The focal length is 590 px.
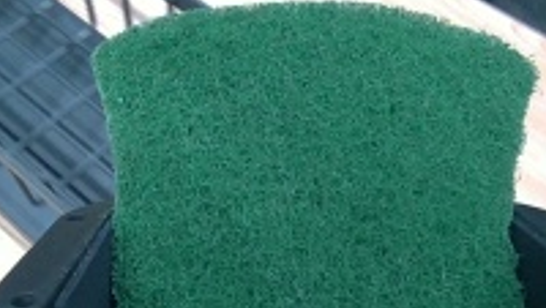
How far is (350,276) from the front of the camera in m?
0.08

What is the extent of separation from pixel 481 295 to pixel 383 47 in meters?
0.04

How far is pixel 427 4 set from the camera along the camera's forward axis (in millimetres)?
383

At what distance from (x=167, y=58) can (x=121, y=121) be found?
1.1 cm

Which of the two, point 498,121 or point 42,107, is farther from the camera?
point 42,107

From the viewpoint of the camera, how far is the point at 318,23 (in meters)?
0.09

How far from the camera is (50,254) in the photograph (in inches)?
3.07

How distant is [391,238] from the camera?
0.268 feet

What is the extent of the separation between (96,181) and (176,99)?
187 millimetres

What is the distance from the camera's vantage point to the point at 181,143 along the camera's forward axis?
85mm

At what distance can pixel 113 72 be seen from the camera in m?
0.09

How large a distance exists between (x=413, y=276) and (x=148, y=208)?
3.8 centimetres

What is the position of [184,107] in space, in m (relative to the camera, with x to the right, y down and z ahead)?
(-0.013, -0.006, 0.086)

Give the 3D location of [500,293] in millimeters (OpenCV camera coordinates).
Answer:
(32, 20, 82)

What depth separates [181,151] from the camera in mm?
85

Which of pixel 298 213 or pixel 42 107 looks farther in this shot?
pixel 42 107

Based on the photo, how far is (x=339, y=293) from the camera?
0.08 meters

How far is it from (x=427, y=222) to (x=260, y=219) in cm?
2.3

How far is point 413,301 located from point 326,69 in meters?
0.04

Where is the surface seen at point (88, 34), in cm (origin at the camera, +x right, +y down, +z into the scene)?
(-8.9, -5.7, 29.3)

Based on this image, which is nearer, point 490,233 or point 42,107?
point 490,233
